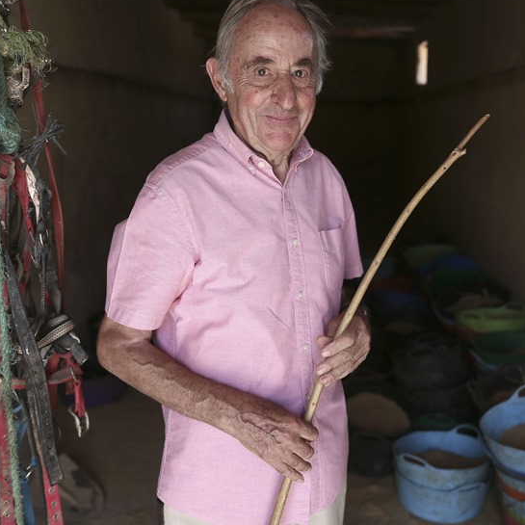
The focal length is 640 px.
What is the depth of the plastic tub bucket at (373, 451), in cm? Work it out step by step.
Edges: (370, 434), (370, 477)
Actual size ≈ 23.3 cm
Size in the image = 477 - 434 = 43 px
Distance from the camera = focal length · actual size / size in the image = 640 · 23.3 / 43 = 346.8 cm
